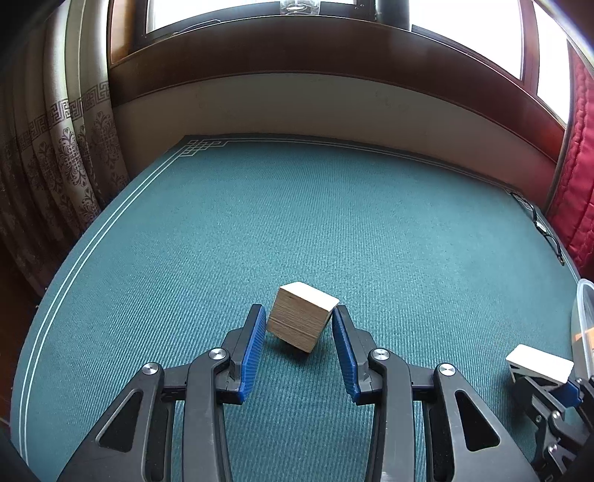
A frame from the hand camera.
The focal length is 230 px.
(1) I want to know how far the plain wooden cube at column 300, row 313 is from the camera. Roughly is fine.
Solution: 0.12 m
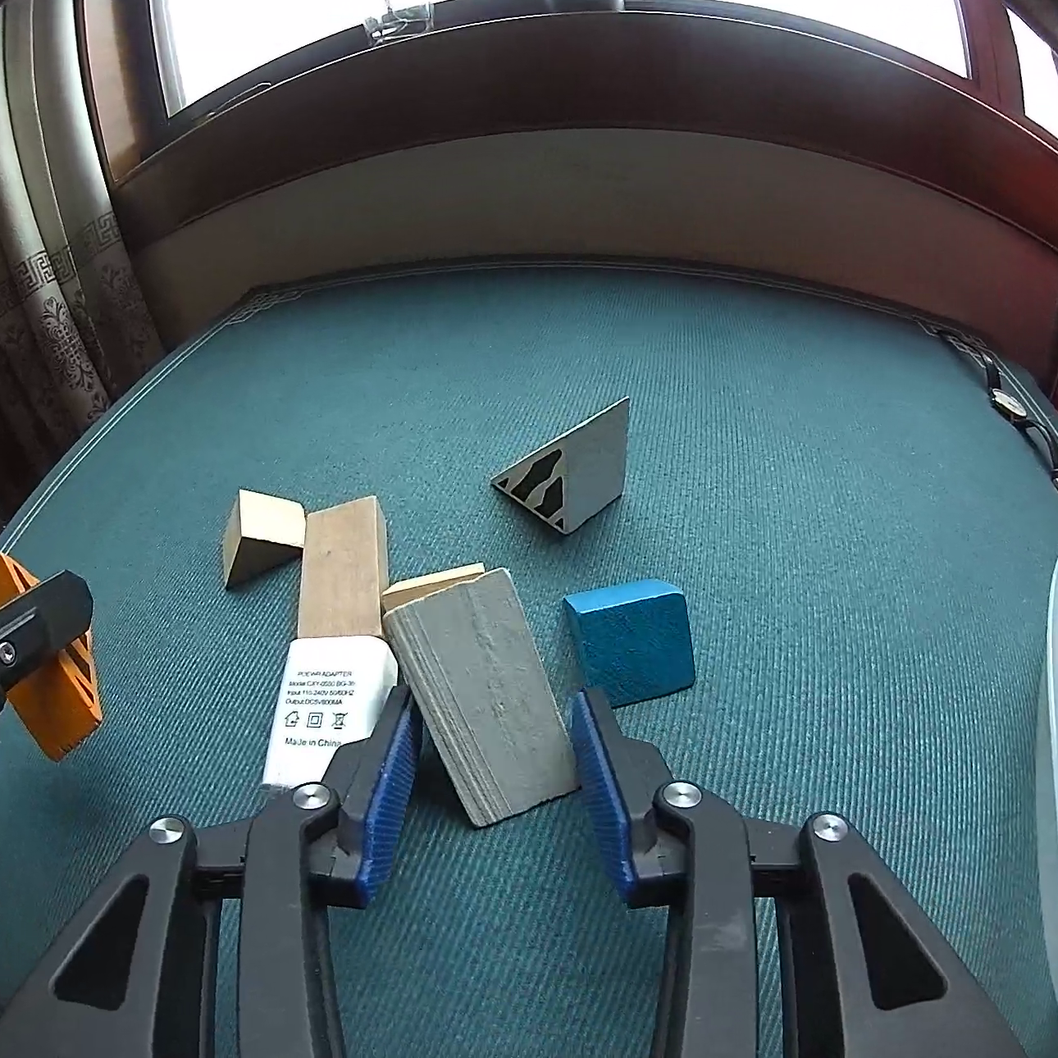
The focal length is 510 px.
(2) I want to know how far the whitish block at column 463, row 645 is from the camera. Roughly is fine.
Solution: 0.11 m
